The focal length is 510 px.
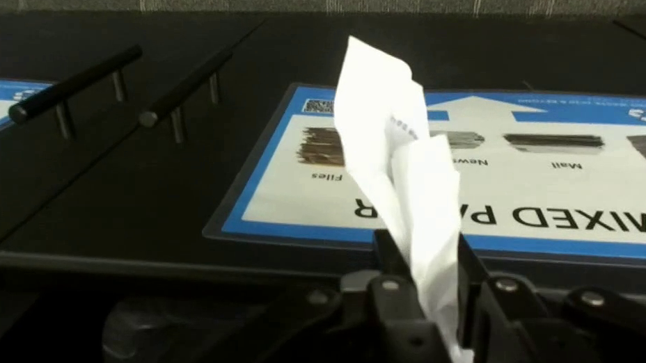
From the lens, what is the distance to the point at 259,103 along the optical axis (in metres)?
0.408

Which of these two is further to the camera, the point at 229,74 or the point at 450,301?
the point at 229,74

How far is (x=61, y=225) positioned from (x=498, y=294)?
0.215 metres

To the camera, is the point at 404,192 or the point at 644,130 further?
the point at 644,130

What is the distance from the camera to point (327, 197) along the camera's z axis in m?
0.275

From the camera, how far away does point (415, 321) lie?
0.105 m

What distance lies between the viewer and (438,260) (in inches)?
5.68

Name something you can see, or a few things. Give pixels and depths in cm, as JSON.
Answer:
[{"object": "white paper scrap", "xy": [425, 206], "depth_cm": 14.4}]

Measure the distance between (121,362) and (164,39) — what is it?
1.465 ft

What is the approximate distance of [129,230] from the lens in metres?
0.248

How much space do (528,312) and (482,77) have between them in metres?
0.389

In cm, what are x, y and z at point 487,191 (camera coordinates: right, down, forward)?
(9.1, 0.6, 28.0)

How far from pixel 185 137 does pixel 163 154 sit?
1.01 inches

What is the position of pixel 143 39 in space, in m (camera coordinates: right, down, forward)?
(-0.216, -0.170, 0.617)

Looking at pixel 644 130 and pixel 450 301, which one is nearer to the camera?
pixel 450 301

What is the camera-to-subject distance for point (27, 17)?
2.482ft

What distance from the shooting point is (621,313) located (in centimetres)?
11.3

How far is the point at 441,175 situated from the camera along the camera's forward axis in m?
0.145
